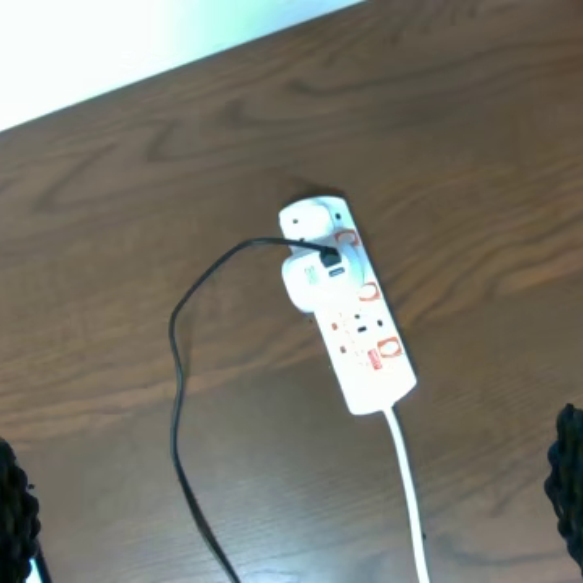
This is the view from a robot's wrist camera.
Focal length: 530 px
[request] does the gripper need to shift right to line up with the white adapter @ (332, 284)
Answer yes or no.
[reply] Yes.
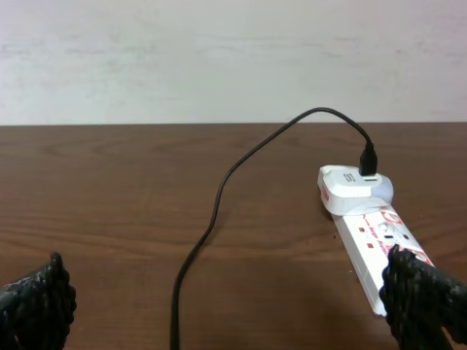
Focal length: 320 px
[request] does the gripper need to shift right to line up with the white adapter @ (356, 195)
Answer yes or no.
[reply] Yes.
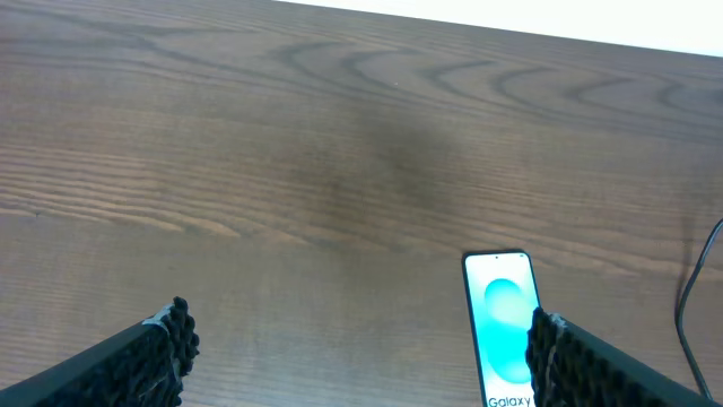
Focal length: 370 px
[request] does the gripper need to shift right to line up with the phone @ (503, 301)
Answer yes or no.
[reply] Yes.
